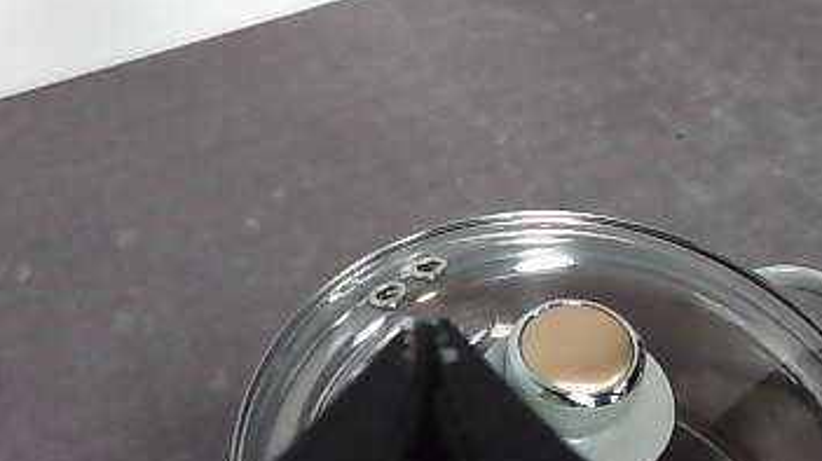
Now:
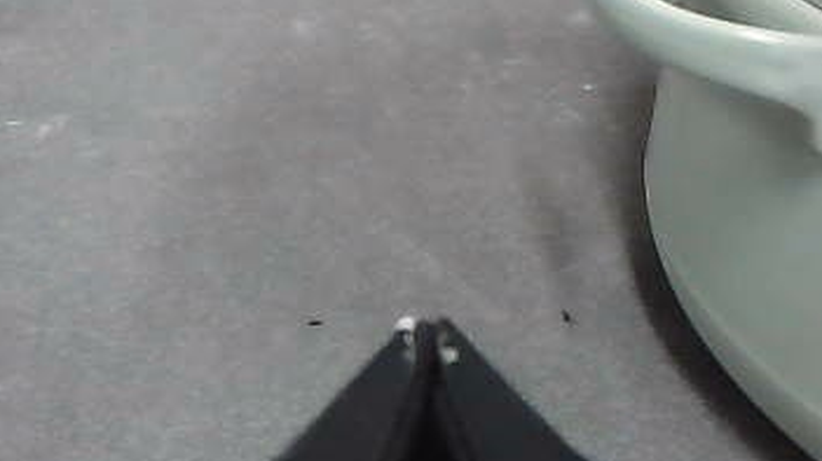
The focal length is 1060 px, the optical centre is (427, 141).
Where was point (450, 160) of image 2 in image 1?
out of view
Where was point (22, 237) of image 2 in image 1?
out of view
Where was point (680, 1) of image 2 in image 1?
out of view
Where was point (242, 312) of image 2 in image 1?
out of view
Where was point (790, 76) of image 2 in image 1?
out of view
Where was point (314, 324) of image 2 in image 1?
out of view
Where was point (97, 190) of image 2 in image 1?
out of view
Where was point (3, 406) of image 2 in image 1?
out of view
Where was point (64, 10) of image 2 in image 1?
out of view
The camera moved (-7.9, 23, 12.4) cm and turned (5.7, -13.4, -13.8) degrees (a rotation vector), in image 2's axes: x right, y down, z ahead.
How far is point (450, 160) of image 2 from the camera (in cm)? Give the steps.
Same point in image 1: out of view, so can't triangulate
Depth: about 37.2 cm
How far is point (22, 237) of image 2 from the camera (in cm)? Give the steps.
Same point in image 1: out of view, so can't triangulate
Depth: about 33.4 cm
